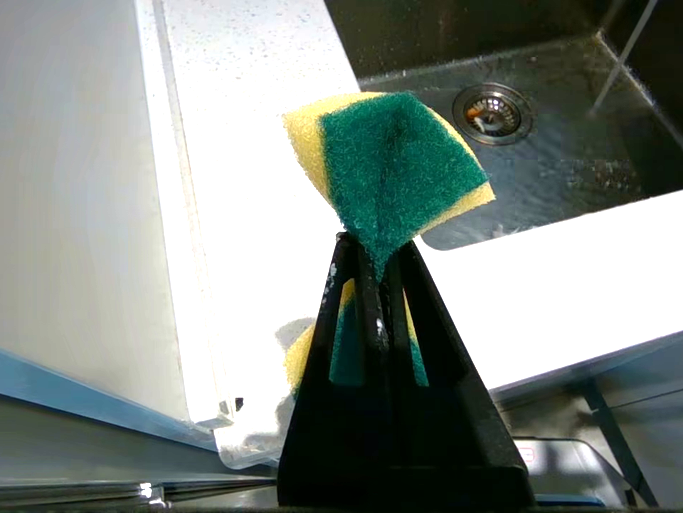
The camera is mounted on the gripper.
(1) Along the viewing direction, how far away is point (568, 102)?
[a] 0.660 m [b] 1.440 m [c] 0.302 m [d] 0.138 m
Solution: a
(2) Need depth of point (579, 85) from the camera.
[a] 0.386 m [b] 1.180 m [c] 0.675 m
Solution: c
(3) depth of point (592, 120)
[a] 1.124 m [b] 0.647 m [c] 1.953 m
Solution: b
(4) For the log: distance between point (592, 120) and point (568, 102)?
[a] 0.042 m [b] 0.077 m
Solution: a
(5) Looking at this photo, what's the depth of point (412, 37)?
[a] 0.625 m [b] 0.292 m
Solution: a
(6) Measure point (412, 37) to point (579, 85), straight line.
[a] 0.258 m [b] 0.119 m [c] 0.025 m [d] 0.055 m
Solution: a
